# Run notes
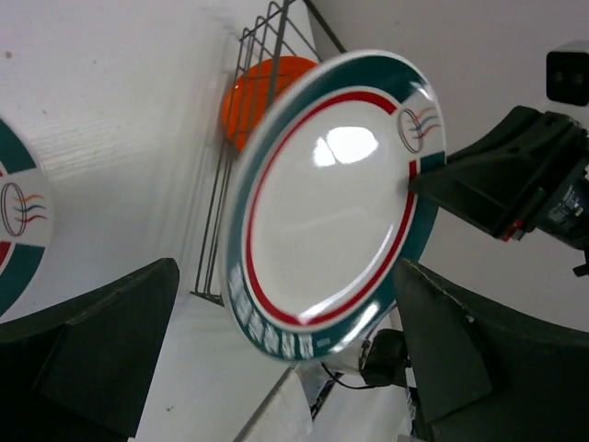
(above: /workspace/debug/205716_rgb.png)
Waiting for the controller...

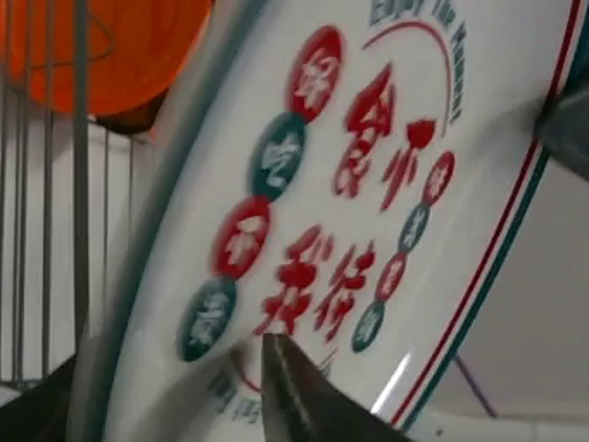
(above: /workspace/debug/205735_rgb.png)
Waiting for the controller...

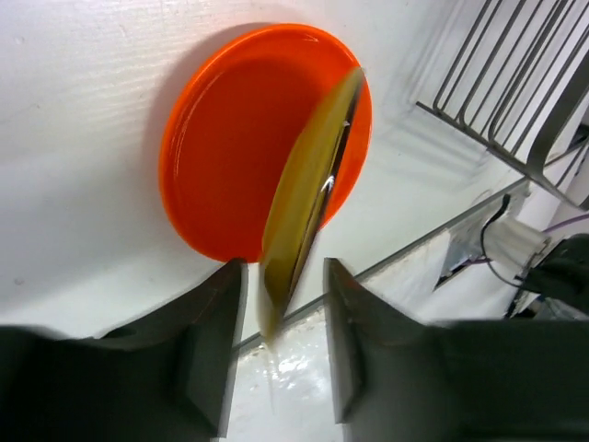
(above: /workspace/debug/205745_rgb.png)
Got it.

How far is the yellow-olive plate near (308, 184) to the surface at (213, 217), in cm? They're about 9.8 cm apart.
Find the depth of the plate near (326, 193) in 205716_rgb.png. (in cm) That's 22.6 cm.
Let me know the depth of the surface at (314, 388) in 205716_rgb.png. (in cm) That's 63.4 cm.
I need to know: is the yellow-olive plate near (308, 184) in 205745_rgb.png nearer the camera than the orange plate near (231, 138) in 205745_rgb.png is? Yes
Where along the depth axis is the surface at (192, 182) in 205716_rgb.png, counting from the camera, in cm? Depth: 42.5 cm.
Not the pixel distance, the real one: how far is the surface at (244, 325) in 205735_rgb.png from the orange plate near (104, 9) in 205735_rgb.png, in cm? Around 35.9 cm.
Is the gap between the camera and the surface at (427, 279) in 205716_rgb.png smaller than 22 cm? Yes
